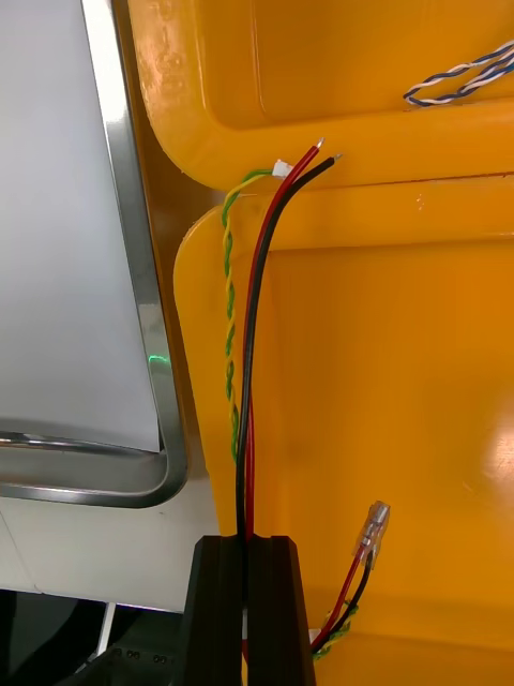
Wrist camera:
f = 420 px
Q1. How far from the camera would you say the yellow bin at (375, 375) is, in cm?
A1. Approximately 19.9 centimeters

Q2. depth of the point at (179, 72)
Answer in cm.
A2. Approximately 10.2 centimeters

Q3. Determine whether the point at (208, 545) is positioned at a distance of less than 5.5 centimeters from the camera. Write 1 for yes and 0 for no.
A3. 0

Q4. Depth reading at the point at (375, 81), in cm?
A4. Approximately 14.8 centimeters

Q5. What's the depth to the point at (104, 599), in cm?
A5. Approximately 32.3 centimeters

Q6. For this image, determine the depth of the point at (141, 628). Answer in cm.
A6. Approximately 56.0 centimeters

